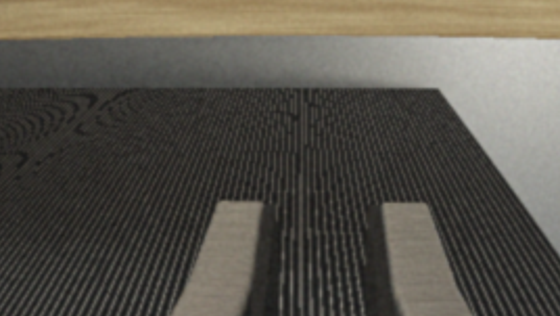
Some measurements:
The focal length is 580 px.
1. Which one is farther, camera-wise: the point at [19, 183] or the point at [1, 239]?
The point at [19, 183] is the more distant one.
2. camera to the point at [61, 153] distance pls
Around 732mm.
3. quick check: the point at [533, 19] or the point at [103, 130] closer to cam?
The point at [533, 19], by the look of it.
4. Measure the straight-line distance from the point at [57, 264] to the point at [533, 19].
441mm or so.
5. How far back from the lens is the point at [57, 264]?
Roughly 501mm.
